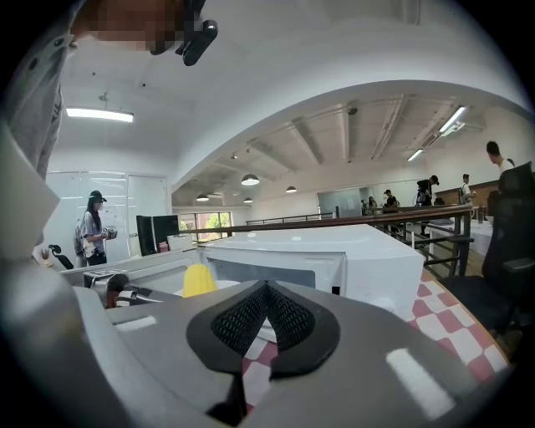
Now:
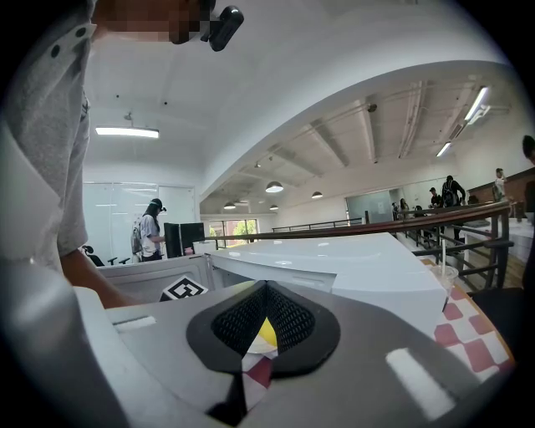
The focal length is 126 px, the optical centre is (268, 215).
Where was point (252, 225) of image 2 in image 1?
[225, 218]
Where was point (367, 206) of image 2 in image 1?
[338, 202]
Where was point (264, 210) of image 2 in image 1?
[238, 203]
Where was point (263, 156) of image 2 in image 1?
[241, 148]
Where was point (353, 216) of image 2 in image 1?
[324, 211]
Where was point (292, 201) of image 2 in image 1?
[267, 194]
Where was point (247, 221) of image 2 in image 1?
[221, 214]
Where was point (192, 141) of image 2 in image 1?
[167, 127]
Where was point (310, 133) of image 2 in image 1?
[289, 129]
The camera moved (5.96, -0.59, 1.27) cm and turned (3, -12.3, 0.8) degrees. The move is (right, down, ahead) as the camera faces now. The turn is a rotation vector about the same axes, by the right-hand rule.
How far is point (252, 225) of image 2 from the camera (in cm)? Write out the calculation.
Same point in image 1: (225, 218)
Lens distortion: small
Corrected for the turn = (225, 218) rotated by (-3, 12.3, -0.8) degrees = (254, 225)
Parallax in x = 254 - 252 = 2 px, too small to triangulate
Depth ≈ 495.7 cm
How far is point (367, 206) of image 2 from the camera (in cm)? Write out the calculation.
Same point in image 1: (338, 202)
Lens distortion: too large to triangulate
Depth ≈ 396.4 cm
